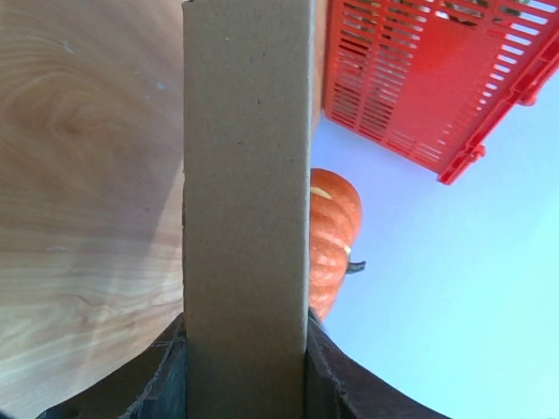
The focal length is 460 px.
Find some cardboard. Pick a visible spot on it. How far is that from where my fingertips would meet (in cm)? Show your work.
Where the fingertips would meet: pixel (244, 315), depth ≈ 14.9 cm
Cardboard: pixel (248, 37), depth ≈ 10.4 cm
Ahead = object depth - fingertip depth = 10.4 - 14.9 = -4.5 cm
Right of the fingertips ≈ 0.1 cm
Down from the fingertips ≈ -6.8 cm
Distance = √(ahead² + right² + down²) = √((-4.5)² + 0.1² + (-6.8)²) = 8.2 cm
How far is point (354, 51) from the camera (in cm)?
58.4
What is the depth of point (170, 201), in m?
0.32
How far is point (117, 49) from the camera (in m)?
0.20
